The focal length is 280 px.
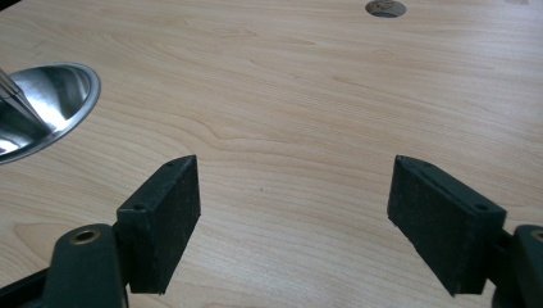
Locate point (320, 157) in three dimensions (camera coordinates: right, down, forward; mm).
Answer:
(38, 3, 214)

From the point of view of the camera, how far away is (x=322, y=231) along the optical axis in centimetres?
17.8

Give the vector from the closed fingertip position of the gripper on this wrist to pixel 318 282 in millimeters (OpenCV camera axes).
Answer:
(18, 68, 47)

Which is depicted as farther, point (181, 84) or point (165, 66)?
point (165, 66)

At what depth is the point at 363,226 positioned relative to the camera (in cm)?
17.8

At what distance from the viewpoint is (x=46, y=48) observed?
348mm

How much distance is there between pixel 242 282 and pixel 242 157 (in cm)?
9.2

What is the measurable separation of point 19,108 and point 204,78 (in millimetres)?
175

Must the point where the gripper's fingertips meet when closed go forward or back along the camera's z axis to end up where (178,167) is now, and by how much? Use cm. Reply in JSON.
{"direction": "back", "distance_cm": 2.4}

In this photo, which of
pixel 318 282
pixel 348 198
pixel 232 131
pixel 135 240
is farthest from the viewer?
pixel 232 131

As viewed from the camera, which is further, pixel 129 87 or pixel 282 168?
pixel 129 87

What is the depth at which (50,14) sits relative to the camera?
406 mm

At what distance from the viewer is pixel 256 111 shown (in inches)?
9.83

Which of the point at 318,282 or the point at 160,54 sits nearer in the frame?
the point at 318,282

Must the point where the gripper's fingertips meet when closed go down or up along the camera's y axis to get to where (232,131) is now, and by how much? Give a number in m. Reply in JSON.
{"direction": "up", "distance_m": 0.025}

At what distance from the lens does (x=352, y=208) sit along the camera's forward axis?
0.19m

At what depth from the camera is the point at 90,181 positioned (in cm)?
21.6

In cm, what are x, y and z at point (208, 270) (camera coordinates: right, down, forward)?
(-3.8, 7.1, 16.8)

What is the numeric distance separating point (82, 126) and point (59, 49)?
0.16m

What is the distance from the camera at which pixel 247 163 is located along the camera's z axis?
21.5 cm

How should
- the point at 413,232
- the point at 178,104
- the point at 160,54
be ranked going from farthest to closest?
1. the point at 160,54
2. the point at 178,104
3. the point at 413,232

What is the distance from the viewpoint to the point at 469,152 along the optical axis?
20.7 centimetres

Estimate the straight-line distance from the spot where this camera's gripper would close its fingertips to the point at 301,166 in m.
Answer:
0.10

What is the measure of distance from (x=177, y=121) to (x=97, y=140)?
70 millimetres

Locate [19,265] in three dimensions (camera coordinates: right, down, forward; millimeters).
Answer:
(-162, 72, 179)

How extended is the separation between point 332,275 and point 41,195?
220 mm
